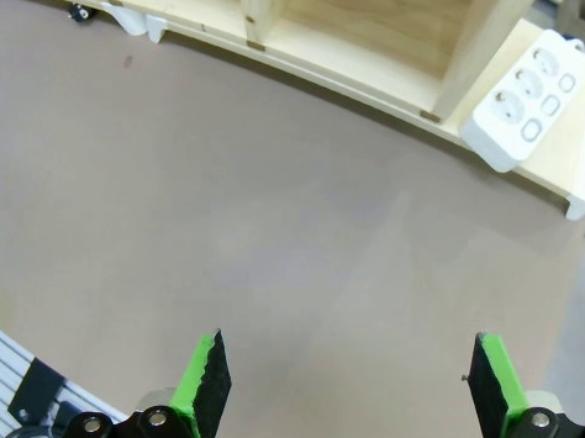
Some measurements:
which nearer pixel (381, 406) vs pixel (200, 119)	pixel (381, 406)
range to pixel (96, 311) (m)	0.44
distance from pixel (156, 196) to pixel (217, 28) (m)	0.19
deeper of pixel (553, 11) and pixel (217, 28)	pixel (553, 11)
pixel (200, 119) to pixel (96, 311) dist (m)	0.24
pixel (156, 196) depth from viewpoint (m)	0.47
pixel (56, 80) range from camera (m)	0.51
